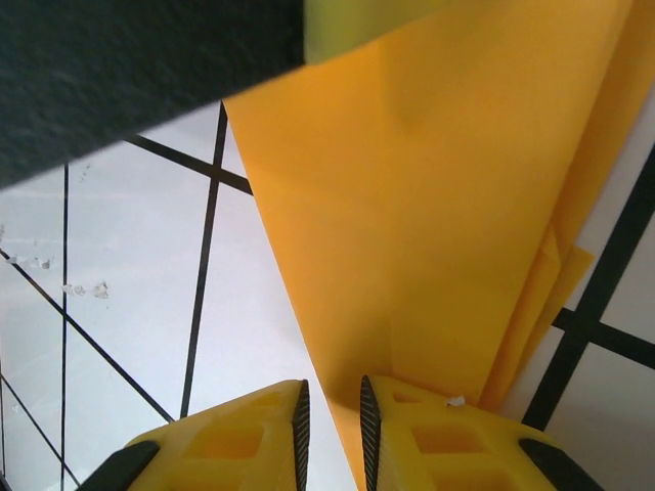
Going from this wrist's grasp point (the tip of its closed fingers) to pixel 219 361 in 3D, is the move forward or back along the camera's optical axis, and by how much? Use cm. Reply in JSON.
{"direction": "forward", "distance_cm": 4.0}

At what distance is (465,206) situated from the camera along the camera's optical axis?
0.244 ft

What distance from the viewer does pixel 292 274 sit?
0.10 m

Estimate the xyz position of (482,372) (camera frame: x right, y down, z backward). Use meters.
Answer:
(0.031, 0.024, -0.080)

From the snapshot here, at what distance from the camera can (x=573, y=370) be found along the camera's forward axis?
0.07 meters

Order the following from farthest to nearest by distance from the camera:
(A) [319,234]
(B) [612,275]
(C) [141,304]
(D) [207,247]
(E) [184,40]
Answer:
1. (C) [141,304]
2. (D) [207,247]
3. (A) [319,234]
4. (B) [612,275]
5. (E) [184,40]

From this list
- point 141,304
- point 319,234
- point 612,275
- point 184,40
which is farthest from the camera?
point 141,304

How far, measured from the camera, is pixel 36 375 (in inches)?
9.51

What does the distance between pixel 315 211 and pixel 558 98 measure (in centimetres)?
5.2

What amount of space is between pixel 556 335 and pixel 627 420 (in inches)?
0.68

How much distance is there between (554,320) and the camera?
7.3cm

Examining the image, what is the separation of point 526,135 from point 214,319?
0.10 m

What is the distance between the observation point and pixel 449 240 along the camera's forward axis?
0.08 meters

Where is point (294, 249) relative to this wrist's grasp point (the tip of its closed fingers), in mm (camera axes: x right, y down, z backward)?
(-10, -35, -9)

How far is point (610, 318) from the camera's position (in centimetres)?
6.8

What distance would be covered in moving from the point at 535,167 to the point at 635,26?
2.3 cm

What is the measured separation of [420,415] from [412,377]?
0.02m

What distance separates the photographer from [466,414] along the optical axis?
0.230ft

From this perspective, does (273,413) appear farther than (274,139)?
No

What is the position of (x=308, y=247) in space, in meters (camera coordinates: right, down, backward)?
(-0.004, -0.001, -0.098)

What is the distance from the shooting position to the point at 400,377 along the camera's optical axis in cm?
9.1

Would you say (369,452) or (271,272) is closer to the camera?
(369,452)

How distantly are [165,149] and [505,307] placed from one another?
0.11 m

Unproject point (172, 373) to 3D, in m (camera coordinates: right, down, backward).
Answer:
(-0.058, 0.047, -0.151)

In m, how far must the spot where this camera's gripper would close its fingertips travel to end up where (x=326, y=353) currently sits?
0.01

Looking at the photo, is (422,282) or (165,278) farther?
(165,278)

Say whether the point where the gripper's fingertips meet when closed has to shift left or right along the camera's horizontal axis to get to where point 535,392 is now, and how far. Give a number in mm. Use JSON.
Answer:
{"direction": "right", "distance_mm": 38}
